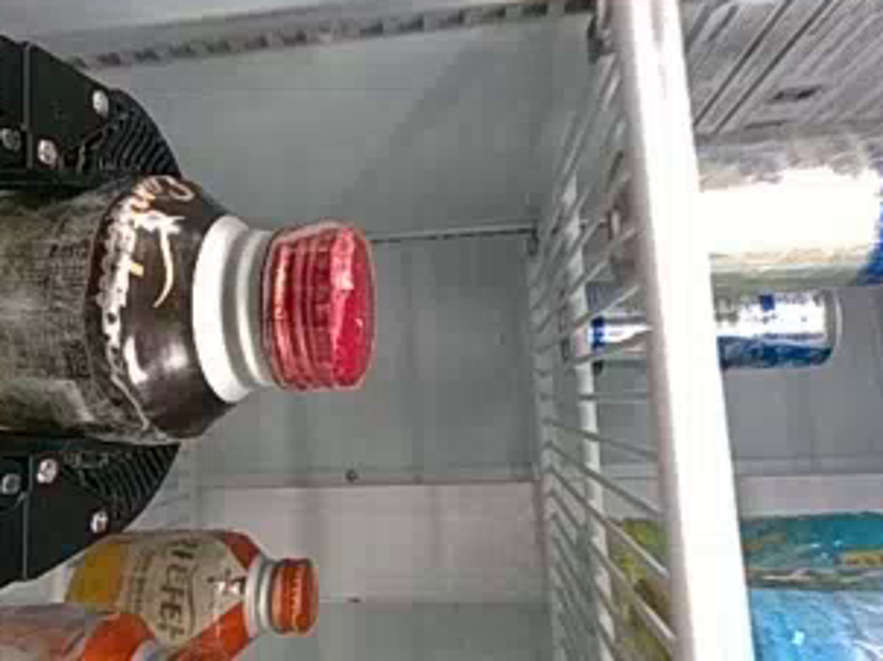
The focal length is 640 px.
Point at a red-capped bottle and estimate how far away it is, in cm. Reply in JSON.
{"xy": [95, 314], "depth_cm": 12.9}
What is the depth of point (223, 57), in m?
0.236
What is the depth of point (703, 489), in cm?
14.3
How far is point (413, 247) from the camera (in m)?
0.518
